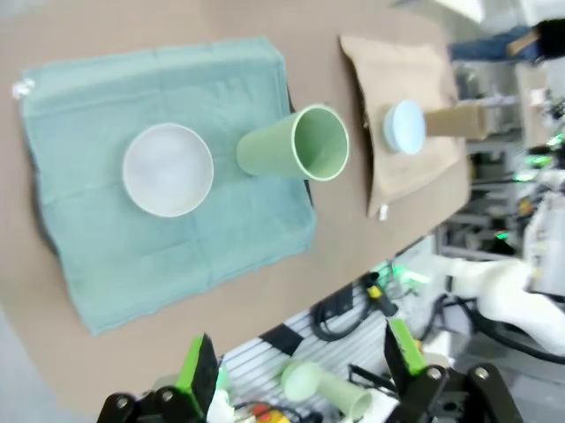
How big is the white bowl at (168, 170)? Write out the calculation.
Real size: about 12.5 cm
Opposite edges: (167, 122), (167, 217)
Apparent size = 217 - 122 = 95 px
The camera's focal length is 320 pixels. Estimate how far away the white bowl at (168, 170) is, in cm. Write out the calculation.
Depth = focal length * real size / apparent size = 320 * 12.5 / 95 = 42.1 cm
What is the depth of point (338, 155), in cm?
38.1
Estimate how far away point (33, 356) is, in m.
0.318
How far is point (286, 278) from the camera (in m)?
0.612
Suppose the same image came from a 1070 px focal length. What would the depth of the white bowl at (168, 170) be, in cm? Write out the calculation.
Depth = focal length * real size / apparent size = 1070 * 12.5 / 95 = 140.8 cm
